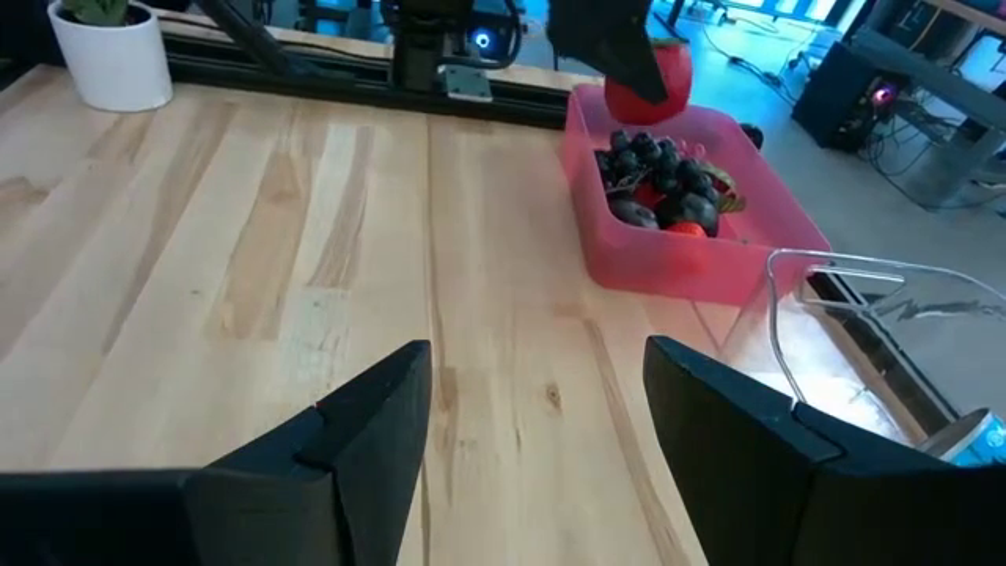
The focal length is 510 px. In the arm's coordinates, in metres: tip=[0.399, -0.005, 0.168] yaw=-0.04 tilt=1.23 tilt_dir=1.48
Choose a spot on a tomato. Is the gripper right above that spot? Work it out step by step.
Tomato: pixel (631, 109)
Going straight down, the gripper lands: below the picture
Gap right in the picture ≈ 0.091 m
Gap up in the picture ≈ 0.294 m
Picture right, in the arm's axes = (cos(yaw), sin(yaw)) = (cos(-0.04), sin(-0.04)) = (0.999, -0.040)
Picture up, in the arm's axes = (-sin(yaw), cos(yaw)) = (0.040, 0.999)
Move = gap right × picture right + gap up × picture up = 0.091 × (0.999, -0.040) + 0.294 × (0.040, 0.999) = (0.103, 0.290) m
Target = tip + move = (0.399, -0.005) + (0.103, 0.290) = (0.502, 0.285) m
Distance to move = √(0.103² + 0.290²) = 0.308 m
Lined up (within 0.02 m)? 0.308 ≥ 0.02, so no
